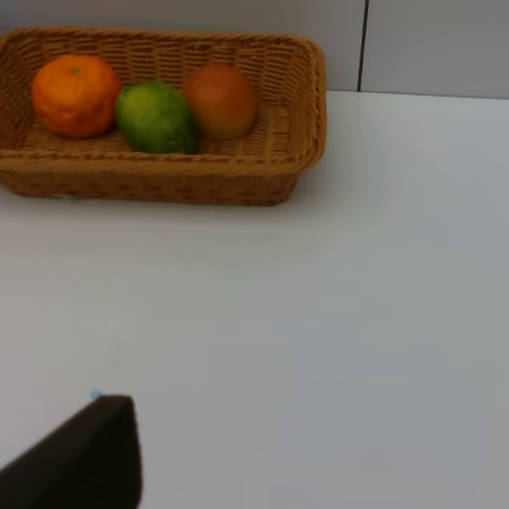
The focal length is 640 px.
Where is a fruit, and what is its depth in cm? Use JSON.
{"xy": [76, 87], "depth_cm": 54.2}
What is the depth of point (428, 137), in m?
0.633
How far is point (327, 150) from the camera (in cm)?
61.0
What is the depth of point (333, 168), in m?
0.591
